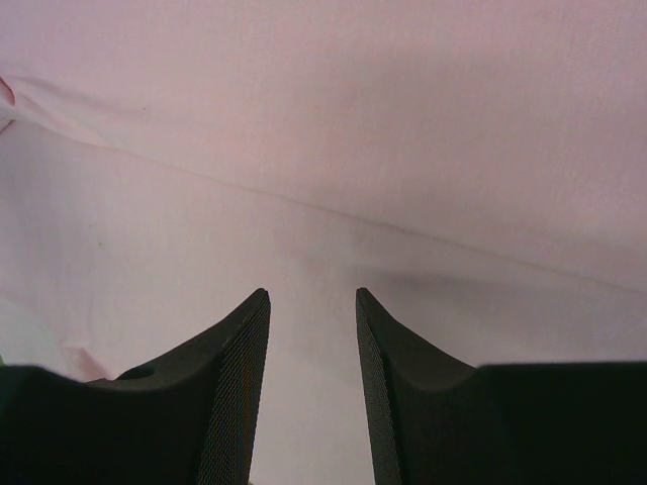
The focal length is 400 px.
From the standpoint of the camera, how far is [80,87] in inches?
9.39

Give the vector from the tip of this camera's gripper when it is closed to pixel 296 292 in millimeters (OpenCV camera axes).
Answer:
(-10, 5, 56)

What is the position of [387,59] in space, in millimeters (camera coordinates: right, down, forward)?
(24, -72, 154)

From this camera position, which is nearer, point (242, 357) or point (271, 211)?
point (242, 357)

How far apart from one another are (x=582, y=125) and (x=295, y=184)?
11.5 centimetres

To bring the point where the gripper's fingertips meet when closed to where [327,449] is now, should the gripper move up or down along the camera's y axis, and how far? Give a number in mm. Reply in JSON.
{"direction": "down", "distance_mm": 96}

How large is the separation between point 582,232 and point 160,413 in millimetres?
145

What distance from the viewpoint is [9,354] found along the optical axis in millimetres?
391

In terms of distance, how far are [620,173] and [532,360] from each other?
0.253 ft

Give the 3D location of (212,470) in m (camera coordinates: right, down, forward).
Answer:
(-0.022, 0.043, 0.076)

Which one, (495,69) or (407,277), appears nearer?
(495,69)

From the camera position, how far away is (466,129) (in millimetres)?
148

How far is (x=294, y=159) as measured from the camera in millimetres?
185

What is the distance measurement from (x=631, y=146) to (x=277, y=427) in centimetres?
22.1

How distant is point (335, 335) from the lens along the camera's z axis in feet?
0.660

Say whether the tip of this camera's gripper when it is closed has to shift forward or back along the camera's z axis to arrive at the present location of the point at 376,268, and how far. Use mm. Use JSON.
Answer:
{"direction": "forward", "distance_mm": 32}

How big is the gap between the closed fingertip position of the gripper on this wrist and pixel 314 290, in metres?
0.050

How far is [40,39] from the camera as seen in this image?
24.5 cm

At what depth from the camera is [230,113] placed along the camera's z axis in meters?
0.194

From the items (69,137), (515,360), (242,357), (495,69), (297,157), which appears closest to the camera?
(242,357)

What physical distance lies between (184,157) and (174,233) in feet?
0.156

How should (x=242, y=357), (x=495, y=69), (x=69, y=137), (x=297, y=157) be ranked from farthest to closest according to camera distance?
(x=69, y=137) > (x=297, y=157) > (x=495, y=69) > (x=242, y=357)

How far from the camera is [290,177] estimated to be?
188 mm

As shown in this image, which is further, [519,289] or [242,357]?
[519,289]

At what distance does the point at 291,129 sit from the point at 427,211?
7.1cm

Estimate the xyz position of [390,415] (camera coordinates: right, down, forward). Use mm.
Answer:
(11, 29, 67)

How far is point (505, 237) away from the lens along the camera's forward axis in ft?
0.498
